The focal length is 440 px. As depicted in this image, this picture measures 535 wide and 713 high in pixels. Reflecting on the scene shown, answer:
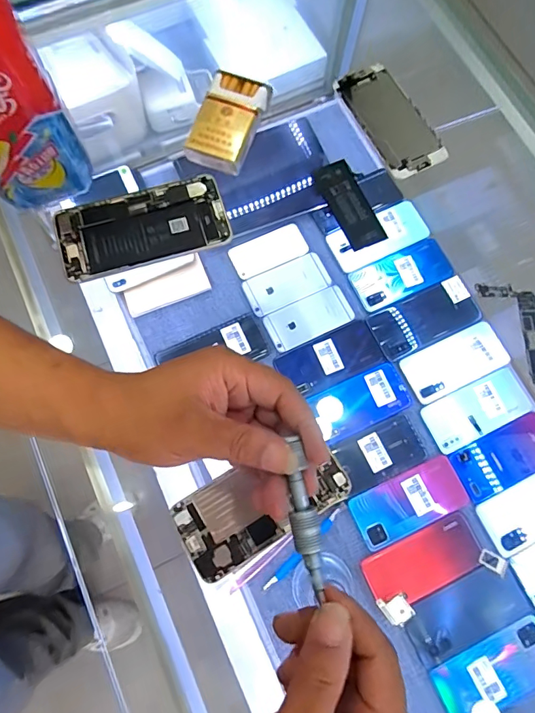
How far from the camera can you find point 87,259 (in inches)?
16.00

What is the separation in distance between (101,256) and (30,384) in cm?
17.4

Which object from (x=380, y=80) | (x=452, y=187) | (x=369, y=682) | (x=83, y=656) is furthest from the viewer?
(x=83, y=656)

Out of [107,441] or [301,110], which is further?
[301,110]

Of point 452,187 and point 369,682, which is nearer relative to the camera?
point 369,682

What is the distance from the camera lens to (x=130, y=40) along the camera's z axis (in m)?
0.646

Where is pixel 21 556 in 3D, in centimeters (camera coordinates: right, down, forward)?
(-39.6, 32.3, 70.5)

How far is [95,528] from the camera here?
1.129 m

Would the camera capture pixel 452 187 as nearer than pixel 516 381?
No

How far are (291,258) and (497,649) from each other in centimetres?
61.0

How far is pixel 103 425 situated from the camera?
0.258 meters

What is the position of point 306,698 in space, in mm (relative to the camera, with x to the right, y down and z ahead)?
(19, 168, 214)

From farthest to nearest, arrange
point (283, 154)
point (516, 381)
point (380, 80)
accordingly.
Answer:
point (283, 154)
point (516, 381)
point (380, 80)

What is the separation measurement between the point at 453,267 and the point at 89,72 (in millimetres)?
631

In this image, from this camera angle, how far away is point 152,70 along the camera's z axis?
65.4 centimetres

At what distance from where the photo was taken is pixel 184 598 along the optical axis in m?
1.110

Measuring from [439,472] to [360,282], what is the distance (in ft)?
1.001

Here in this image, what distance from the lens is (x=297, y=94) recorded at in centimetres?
77.9

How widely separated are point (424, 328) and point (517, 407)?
177 millimetres

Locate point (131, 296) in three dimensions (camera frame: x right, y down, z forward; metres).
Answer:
(-0.211, -0.093, 0.679)

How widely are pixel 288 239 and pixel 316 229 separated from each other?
53 mm

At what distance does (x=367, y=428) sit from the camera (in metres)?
0.635

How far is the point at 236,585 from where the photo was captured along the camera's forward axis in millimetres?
579
